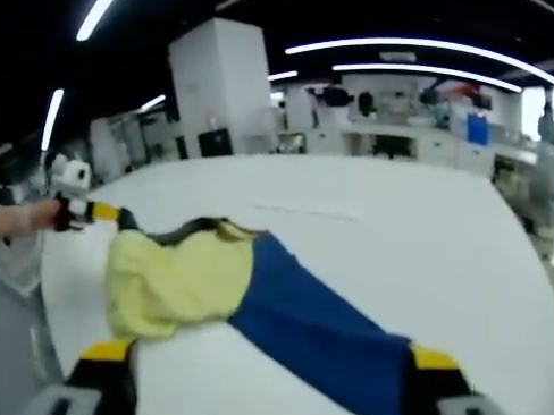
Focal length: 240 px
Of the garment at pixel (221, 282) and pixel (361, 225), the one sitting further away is pixel (361, 225).
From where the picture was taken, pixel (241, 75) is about 2.803 m away.
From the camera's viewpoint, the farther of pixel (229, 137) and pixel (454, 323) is pixel (229, 137).
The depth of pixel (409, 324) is 0.230 m.
